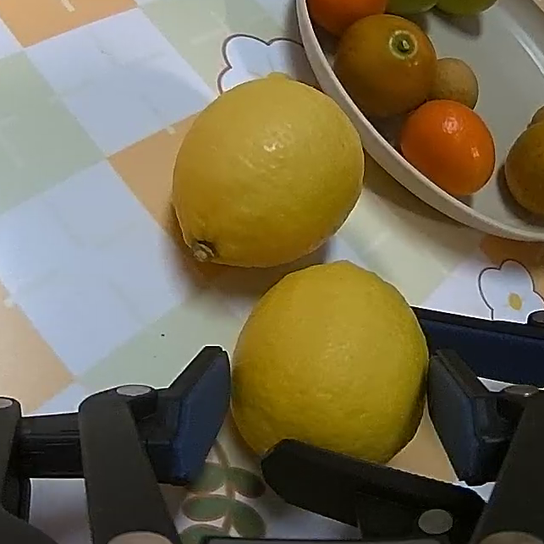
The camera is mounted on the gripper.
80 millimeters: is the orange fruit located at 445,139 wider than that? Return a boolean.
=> False
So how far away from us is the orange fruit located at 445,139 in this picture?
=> Roughly 24.7 centimeters.
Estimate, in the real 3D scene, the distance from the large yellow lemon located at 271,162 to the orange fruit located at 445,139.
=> Roughly 9.5 centimeters.
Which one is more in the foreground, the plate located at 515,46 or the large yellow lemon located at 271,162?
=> The large yellow lemon.
